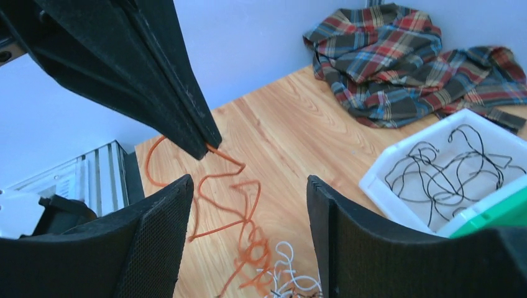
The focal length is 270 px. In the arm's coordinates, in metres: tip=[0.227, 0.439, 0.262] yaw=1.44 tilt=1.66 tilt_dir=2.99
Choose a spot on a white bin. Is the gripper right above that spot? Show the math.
White bin: pixel (483, 171)
Going straight down, the gripper lands: below the picture
Error right in the picture: about 0.280 m
Error up in the picture: about 0.145 m
Picture right, in the arm's axes = (cos(yaw), sin(yaw)) = (cos(1.44), sin(1.44)) = (0.130, 0.991)
Picture up, in the arm's axes = (-sin(yaw), cos(yaw)) = (-0.991, 0.130)
Move = error right * picture right + error up * picture up = 0.280 * (0.130, 0.991) + 0.145 * (-0.991, 0.130) = (-0.107, 0.296) m
Target = tip + move = (0.227, 0.439) + (-0.107, 0.296) = (0.120, 0.735) m
Length of the move = sqrt((-0.107)^2 + 0.296^2) = 0.315 m
Lined up (within 0.02 m)? 0.315 >= 0.02, so no
